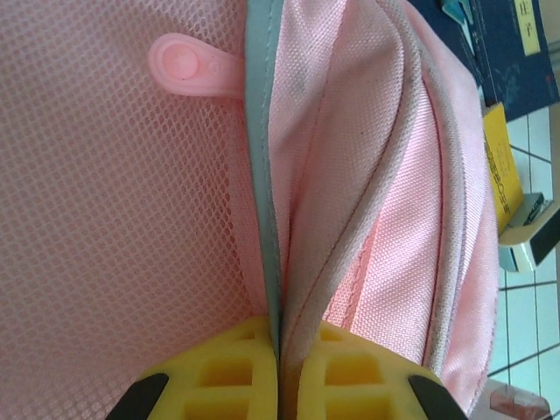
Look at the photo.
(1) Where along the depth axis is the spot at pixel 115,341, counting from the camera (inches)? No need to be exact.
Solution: 4 inches
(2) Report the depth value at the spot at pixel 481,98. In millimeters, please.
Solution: 444 millimeters
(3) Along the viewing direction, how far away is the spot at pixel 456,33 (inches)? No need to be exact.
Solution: 16 inches
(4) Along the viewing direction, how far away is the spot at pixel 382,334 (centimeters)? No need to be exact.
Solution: 10 centimeters
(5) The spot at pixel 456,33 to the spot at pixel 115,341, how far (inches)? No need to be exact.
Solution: 18 inches
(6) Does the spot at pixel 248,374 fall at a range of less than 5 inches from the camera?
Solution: yes
